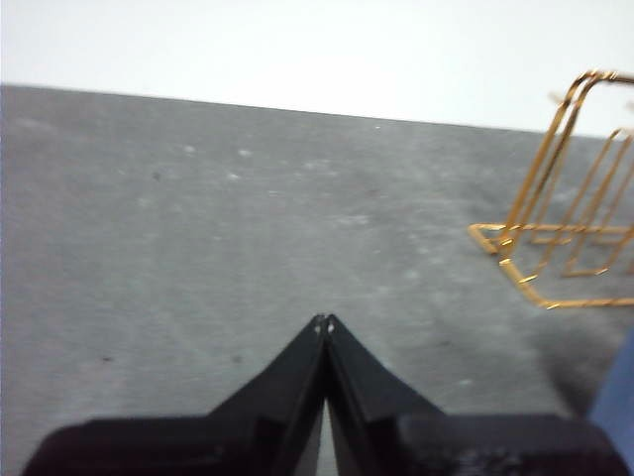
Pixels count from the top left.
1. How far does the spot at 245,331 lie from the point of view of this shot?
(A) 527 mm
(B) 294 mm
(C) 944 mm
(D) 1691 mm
(B)
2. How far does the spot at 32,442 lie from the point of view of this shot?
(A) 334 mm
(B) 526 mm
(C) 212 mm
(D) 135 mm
(C)
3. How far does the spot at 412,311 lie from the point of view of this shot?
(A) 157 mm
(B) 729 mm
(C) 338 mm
(C)
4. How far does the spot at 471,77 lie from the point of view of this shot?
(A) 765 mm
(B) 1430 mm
(A)
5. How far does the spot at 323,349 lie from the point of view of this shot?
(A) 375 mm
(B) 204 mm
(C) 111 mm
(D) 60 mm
(C)
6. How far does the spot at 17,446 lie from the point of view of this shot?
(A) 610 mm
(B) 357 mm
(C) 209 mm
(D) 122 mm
(C)
